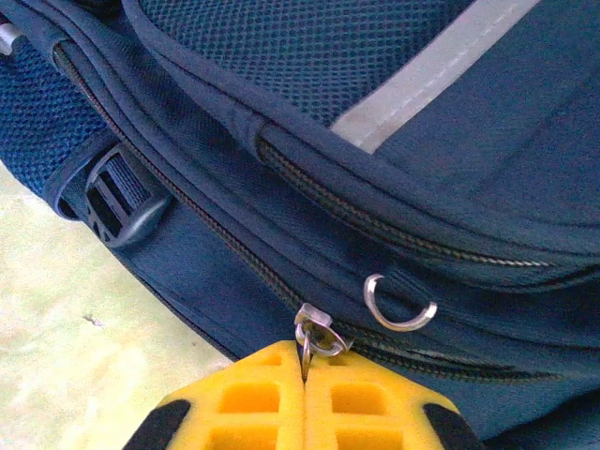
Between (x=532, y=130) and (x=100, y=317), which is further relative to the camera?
(x=100, y=317)

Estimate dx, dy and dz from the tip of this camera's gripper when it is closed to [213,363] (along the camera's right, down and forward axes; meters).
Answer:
(-0.043, 0.037, 0.082)

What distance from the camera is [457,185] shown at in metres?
0.078

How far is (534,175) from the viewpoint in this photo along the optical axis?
81 mm

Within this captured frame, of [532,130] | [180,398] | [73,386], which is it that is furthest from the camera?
[73,386]

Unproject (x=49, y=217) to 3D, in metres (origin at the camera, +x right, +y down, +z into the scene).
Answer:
(-0.131, -0.004, 0.191)

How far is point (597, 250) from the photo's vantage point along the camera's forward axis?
0.069m

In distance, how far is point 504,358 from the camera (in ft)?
0.253

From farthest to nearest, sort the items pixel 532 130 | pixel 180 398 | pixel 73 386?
pixel 73 386 > pixel 532 130 > pixel 180 398

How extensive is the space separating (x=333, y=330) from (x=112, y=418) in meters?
0.142

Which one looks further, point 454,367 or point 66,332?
point 66,332

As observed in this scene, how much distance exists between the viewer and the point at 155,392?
0.563 feet

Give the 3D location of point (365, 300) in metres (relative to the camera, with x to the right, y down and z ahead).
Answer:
(0.014, 0.016, 0.079)

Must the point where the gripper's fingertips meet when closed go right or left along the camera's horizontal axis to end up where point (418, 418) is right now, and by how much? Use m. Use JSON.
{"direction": "right", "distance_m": 0.018}

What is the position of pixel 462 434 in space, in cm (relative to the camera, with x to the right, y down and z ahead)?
(2.5, 3.2, 5.5)

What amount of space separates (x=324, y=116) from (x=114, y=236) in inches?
3.42

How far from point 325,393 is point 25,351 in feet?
0.570

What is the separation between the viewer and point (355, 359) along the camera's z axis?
8.0 centimetres

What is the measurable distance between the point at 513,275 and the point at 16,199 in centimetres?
22.7

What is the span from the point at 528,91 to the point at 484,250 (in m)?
0.046

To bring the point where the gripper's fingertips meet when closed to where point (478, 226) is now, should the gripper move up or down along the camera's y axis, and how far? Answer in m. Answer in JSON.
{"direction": "up", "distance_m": 0.029}

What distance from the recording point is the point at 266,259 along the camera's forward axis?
0.089 m

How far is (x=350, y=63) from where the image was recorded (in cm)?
8.8

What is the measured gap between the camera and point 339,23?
0.091m

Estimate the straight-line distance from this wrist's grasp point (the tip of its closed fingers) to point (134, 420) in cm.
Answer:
12.2

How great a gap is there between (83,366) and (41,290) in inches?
1.72

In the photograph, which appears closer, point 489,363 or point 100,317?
point 489,363
